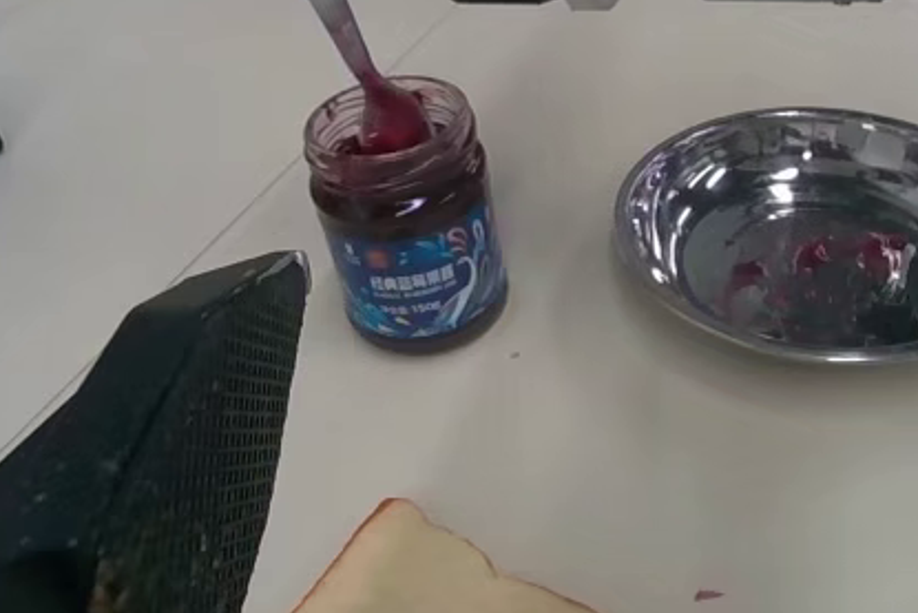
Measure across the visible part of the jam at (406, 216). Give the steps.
True size ≈ 5.1 cm
Edge pixels: (326, 233), (488, 199)
Apparent size = √((488 - 326)² + (233 - 199)²) = 166 px
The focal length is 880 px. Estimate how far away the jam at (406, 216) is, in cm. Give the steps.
Depth = focal length × true size / apparent size = 880 × 5.1 / 166 = 27.0 cm
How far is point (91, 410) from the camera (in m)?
0.065
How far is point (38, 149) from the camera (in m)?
0.428
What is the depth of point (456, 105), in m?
0.275
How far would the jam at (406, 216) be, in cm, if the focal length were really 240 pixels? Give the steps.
Depth = focal length × true size / apparent size = 240 × 5.1 / 166 = 7.4 cm
